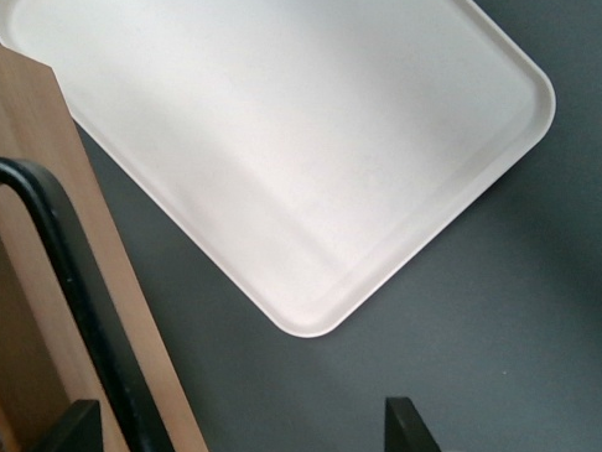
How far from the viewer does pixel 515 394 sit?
15.08 inches

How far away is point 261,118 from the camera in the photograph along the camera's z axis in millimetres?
376

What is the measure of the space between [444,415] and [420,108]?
0.805 ft

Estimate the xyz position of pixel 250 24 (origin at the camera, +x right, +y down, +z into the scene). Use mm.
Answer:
(-39, -156, 370)

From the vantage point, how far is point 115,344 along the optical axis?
13.8cm

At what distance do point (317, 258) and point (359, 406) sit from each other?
0.427ft

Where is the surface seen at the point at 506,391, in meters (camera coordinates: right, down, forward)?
(0.162, 0.132, 0.384)

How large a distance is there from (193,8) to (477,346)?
34.7 cm

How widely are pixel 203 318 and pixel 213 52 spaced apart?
21.7cm

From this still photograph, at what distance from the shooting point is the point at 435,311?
0.38 m

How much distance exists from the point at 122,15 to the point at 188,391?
1.046 ft

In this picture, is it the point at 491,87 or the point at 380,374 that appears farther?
the point at 380,374

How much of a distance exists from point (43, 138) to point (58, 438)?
0.492 ft

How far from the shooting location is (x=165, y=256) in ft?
1.30

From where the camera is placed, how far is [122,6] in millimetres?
376

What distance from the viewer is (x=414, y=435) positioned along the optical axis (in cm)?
11.4

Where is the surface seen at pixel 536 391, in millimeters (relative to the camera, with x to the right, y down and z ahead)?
(185, 131, 381)

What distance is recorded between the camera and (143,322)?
9.13 inches

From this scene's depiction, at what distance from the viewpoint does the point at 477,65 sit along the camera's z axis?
360mm
